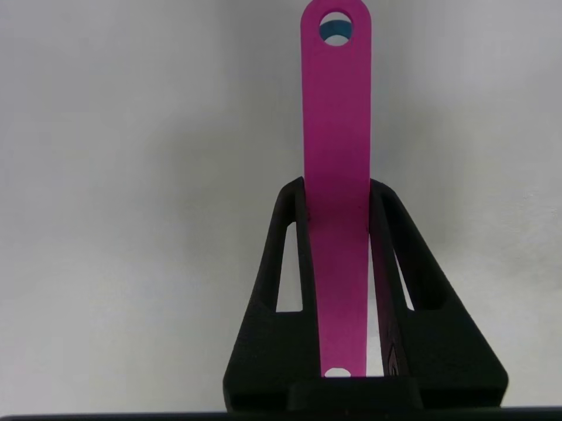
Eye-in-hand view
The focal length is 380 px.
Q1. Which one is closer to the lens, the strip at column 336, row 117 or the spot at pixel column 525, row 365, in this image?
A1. the strip at column 336, row 117

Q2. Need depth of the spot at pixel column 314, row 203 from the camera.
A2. roughly 4 inches

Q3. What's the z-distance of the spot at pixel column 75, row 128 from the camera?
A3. roughly 6 inches

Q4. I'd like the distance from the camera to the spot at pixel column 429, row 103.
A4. roughly 5 inches

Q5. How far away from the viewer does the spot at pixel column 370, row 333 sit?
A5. roughly 6 inches

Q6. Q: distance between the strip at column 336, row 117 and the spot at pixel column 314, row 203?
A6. roughly 1 inch

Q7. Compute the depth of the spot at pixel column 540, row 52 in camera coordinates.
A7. roughly 5 inches

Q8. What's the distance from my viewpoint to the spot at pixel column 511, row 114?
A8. roughly 5 inches

